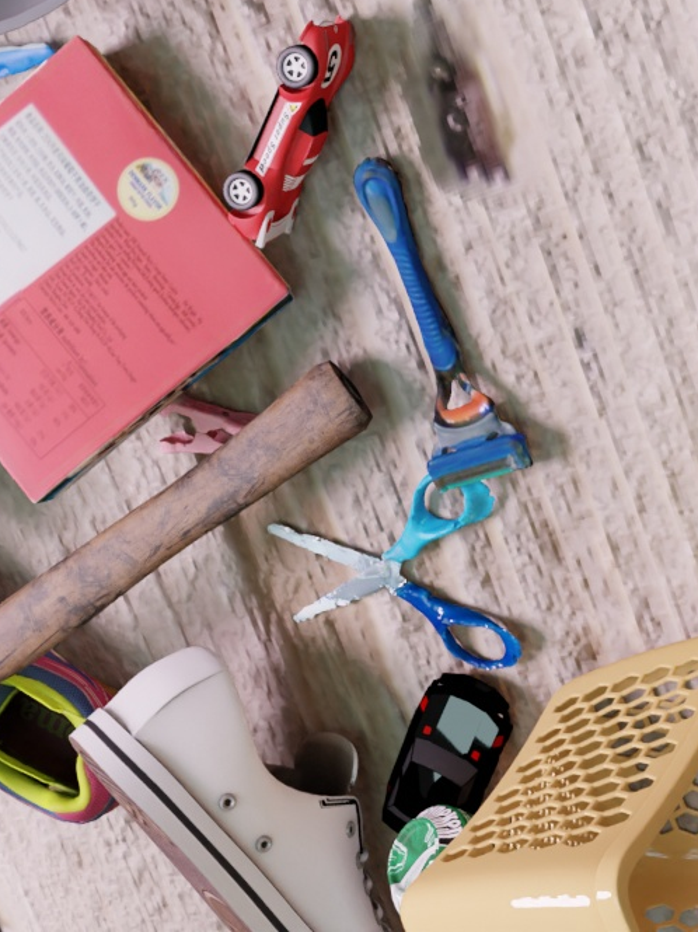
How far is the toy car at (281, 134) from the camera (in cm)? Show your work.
Edge pixels: (340, 16), (249, 238)
Real span ≈ 9.7 cm
Apparent span = √((340 − 249)² + (238 − 16)²) = 240 px
Focal length ≈ 1290 px
Distance from the camera = focal length × real span ÷ apparent span = 1290 × 9.7 ÷ 240 = 52.1 cm
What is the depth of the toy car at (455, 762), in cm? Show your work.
Edge pixels: (464, 674), (396, 832)
Real span ≈ 7.8 cm
Apparent span = √((464 − 396)² + (832 − 674)²) = 172 px
Distance from the camera = focal length × real span ÷ apparent span = 1290 × 7.8 ÷ 172 = 58.5 cm
